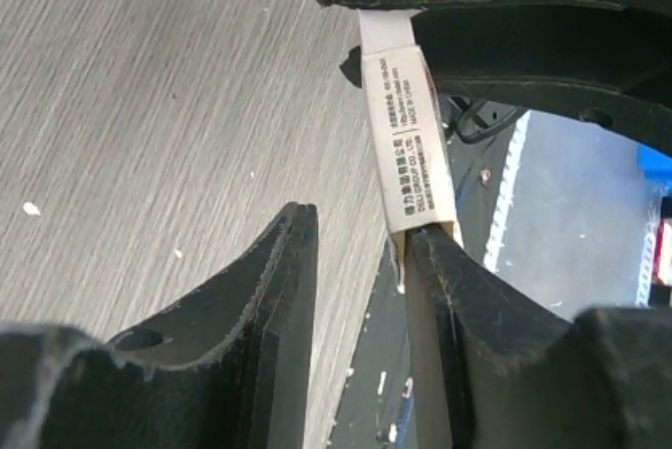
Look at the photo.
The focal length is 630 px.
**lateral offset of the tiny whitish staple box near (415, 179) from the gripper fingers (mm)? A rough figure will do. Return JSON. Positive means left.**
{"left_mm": -13}

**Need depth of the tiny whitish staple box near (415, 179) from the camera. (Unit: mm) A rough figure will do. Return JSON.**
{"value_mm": 138}

